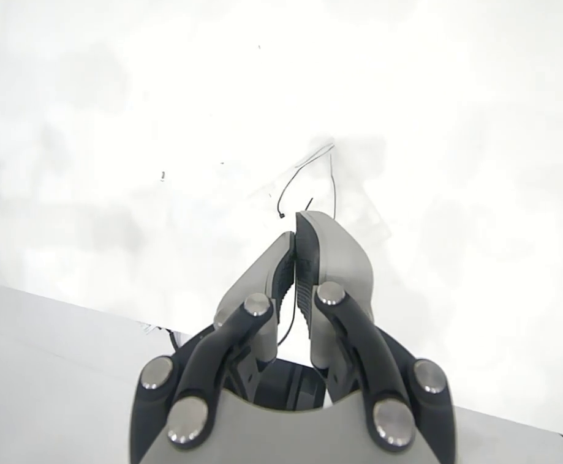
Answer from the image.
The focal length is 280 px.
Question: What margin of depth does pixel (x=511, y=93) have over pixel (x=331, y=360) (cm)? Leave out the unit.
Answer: 10

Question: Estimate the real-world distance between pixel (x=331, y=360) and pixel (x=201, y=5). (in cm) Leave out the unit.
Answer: 30

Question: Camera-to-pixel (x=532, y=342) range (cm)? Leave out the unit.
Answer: 24

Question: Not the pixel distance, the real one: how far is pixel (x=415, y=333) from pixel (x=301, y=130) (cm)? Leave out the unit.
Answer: 23

